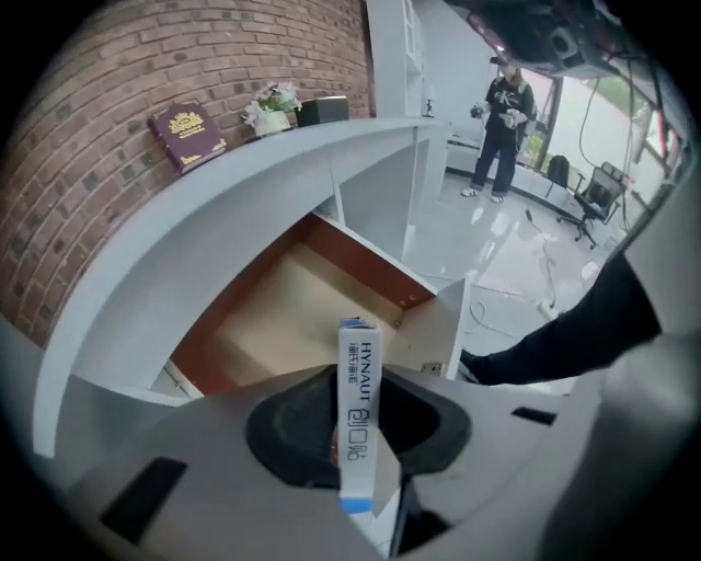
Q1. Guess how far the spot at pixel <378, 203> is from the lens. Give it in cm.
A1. 73.8 cm

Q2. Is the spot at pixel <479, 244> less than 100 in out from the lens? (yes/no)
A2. yes

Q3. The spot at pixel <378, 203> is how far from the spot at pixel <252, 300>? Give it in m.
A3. 0.692 m

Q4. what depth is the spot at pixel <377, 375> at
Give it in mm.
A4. 85 mm

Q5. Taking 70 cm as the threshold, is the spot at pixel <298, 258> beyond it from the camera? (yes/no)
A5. no

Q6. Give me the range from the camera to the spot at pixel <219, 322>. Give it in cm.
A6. 23.5 cm

